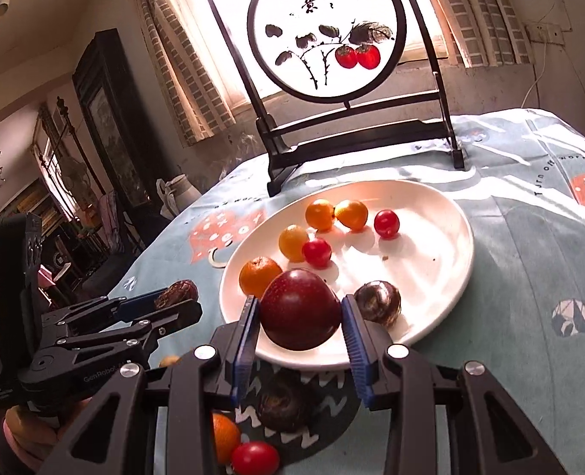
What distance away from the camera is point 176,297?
0.183 meters

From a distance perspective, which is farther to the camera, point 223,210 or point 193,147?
point 193,147

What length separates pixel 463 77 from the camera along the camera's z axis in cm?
70.6

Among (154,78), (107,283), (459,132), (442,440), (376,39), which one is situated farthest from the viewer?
(107,283)

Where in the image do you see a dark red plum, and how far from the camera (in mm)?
(300, 310), 108 mm

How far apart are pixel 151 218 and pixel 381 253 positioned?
176.4 cm

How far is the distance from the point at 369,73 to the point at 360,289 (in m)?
0.355

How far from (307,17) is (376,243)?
15.63 inches

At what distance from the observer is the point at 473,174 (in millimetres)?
300

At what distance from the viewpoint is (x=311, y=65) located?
1.319 ft

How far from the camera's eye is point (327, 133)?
1.093m

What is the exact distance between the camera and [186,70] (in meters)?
1.004

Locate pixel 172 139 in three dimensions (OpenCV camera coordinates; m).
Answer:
(-0.749, -0.606, 1.437)

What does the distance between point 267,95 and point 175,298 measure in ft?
3.640

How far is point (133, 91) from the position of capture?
4.087 ft

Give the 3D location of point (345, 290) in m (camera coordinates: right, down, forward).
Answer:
(0.049, 0.049, 0.238)

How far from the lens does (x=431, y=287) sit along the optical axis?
19.6cm

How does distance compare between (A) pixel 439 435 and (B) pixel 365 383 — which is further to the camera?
(A) pixel 439 435
